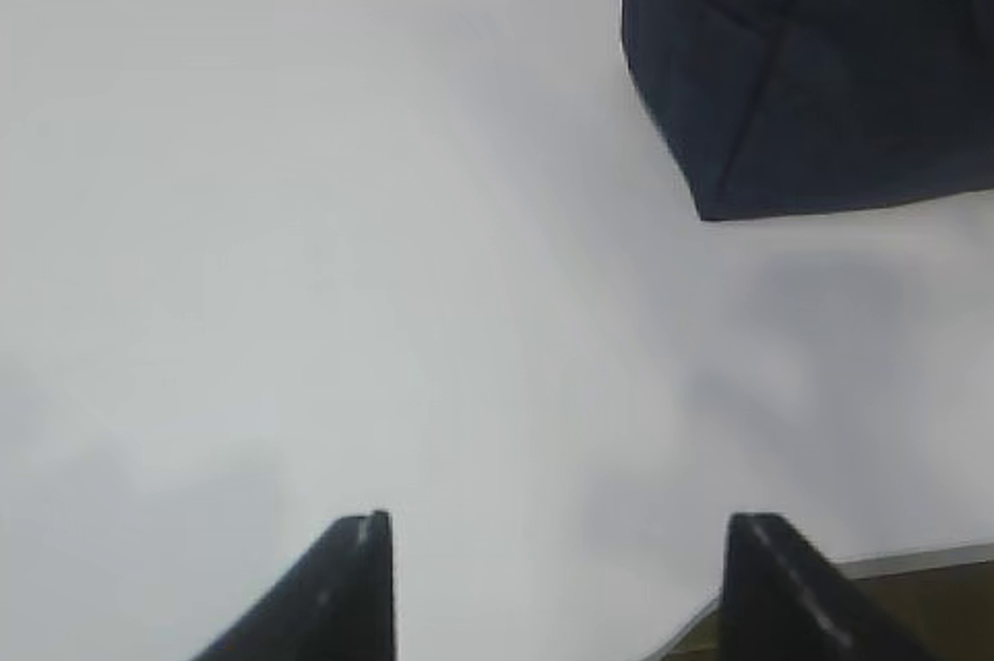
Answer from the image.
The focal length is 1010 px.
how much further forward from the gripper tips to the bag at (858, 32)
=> 27.4 cm
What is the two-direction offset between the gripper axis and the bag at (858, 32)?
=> right: 10.8 cm; up: 4.1 cm
